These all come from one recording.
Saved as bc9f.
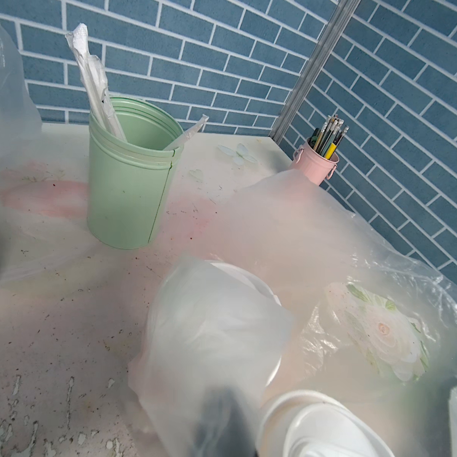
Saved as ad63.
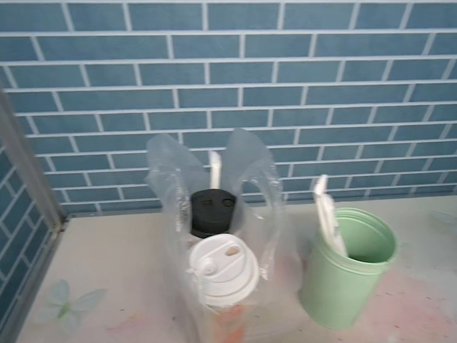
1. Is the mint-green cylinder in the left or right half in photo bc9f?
left
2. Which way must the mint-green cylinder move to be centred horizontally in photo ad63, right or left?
left
